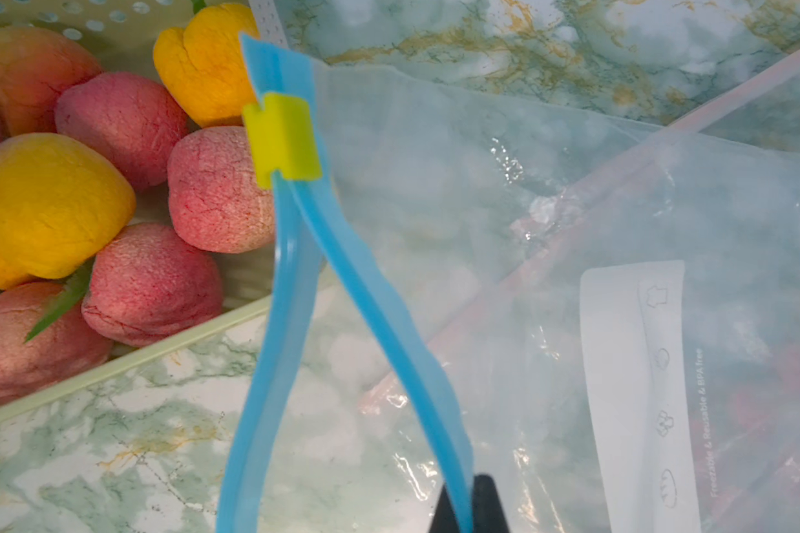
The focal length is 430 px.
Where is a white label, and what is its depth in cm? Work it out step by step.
Pixel: (648, 430)
Endpoints: (595, 435), (689, 429)
Apparent size = √((689 - 595)² + (435 - 429)²) = 94 px
Real size ≈ 5.8 cm
Depth = focal length × real size / apparent size = 430 × 5.8 / 94 = 26.5 cm
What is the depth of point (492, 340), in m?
0.276
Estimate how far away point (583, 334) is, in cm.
27.7
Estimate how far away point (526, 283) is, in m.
0.280
